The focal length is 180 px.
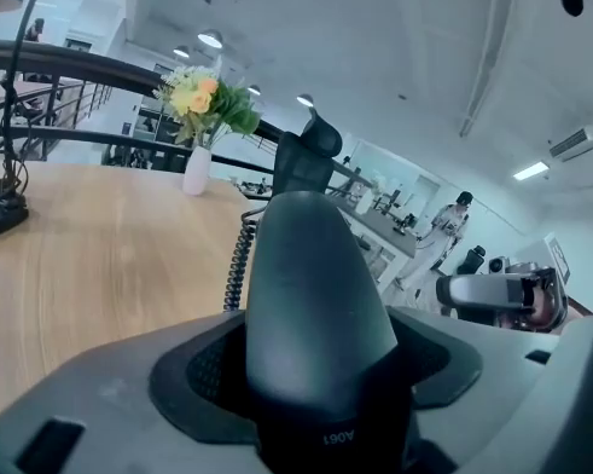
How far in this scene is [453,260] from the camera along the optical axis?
3.583m

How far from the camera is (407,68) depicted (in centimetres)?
218.3

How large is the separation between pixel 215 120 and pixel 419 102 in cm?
478.1

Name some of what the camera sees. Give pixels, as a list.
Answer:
- coiled cord (238,262)

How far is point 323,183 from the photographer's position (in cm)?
97.8

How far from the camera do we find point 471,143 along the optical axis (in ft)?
9.377

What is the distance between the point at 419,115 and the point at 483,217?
2.986 m

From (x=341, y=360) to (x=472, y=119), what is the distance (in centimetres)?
469.4

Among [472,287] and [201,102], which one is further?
[201,102]

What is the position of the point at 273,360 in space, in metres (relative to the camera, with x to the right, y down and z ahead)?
(-0.010, 0.052, 0.070)

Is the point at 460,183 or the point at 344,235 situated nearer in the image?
the point at 344,235

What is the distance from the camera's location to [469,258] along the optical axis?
3204 mm

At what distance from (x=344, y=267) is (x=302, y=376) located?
56 millimetres

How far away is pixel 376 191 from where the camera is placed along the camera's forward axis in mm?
1235

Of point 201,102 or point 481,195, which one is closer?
point 201,102

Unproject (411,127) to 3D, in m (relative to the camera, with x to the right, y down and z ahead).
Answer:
(2.834, -2.716, 3.547)

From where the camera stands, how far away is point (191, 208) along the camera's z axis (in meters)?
0.392

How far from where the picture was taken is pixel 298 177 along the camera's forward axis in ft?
2.528
